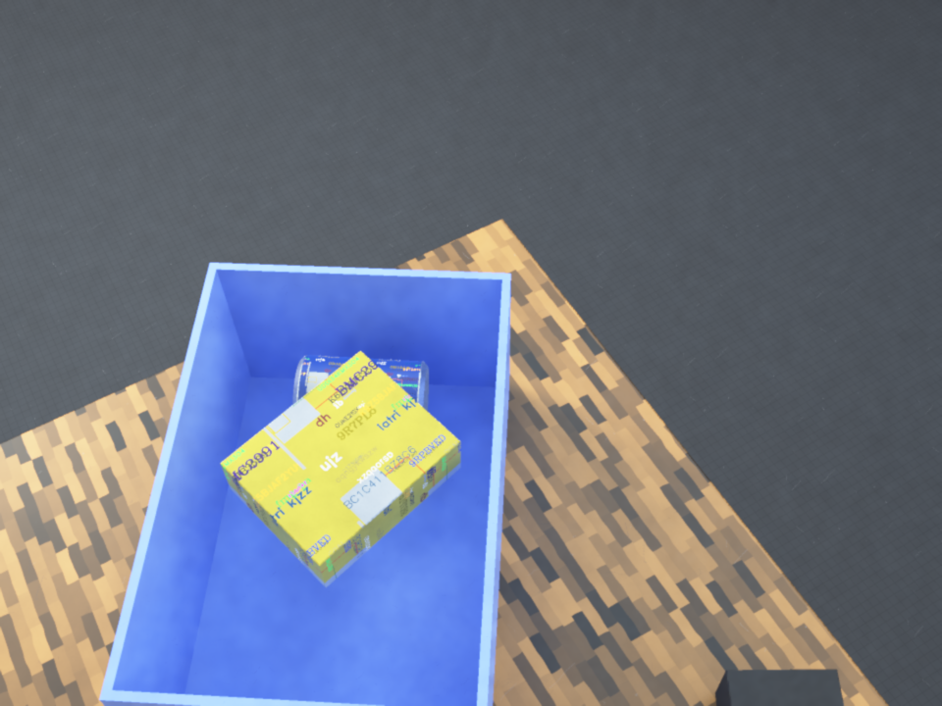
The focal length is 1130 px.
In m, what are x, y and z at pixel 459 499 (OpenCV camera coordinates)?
(-0.010, 0.133, 1.024)

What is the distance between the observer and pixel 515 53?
258.4cm

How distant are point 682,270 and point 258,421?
1310 millimetres

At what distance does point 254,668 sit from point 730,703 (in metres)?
0.386

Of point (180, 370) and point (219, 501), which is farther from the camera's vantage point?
point (180, 370)

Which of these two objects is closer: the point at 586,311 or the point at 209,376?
the point at 209,376

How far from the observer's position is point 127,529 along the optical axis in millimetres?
1017

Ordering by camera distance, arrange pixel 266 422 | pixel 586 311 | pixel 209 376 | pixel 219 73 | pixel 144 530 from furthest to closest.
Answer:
pixel 219 73 > pixel 586 311 > pixel 266 422 > pixel 209 376 > pixel 144 530

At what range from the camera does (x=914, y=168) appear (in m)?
2.353

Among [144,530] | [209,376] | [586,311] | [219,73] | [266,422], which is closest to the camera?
[144,530]

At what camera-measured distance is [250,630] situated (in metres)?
0.957

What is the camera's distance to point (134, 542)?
1009 millimetres

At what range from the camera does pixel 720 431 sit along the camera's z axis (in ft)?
6.551

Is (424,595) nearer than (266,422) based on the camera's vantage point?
Yes

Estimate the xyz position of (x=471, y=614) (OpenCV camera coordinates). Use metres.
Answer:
(0.000, 0.223, 0.961)

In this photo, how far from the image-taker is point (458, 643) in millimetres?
946

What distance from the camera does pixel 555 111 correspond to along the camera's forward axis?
247.2 centimetres

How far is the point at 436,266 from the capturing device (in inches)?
46.68

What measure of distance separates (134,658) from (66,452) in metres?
0.323

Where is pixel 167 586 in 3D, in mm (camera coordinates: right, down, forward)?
(-234, 181, 870)

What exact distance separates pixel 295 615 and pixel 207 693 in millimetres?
95

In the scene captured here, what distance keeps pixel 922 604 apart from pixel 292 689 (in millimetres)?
1243

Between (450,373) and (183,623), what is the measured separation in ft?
1.102
